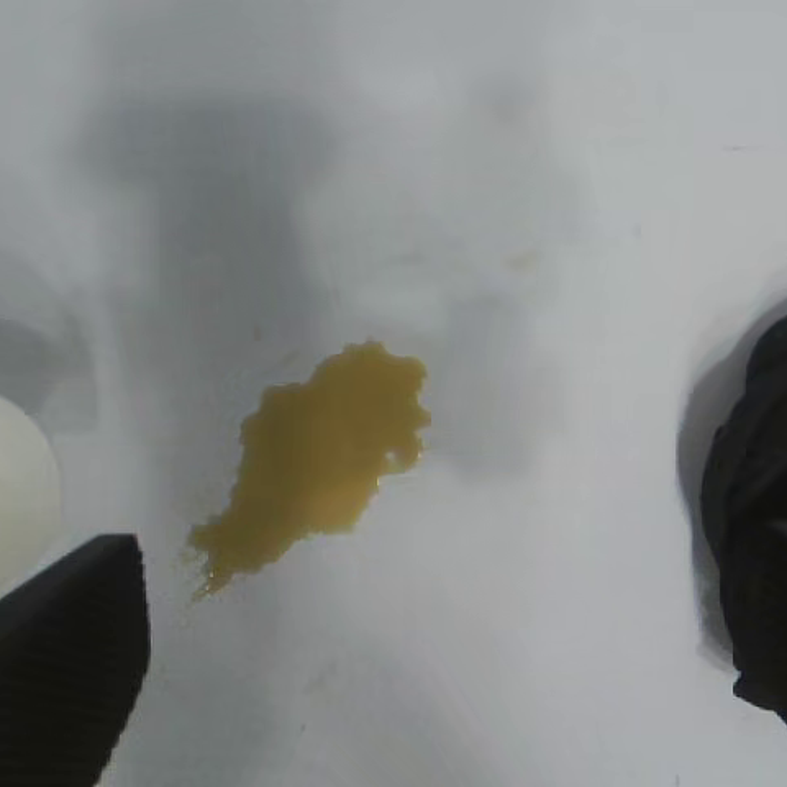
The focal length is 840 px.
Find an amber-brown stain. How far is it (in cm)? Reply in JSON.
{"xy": [323, 435], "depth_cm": 30.7}
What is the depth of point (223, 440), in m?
0.32
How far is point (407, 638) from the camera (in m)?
0.29
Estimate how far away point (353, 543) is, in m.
0.30
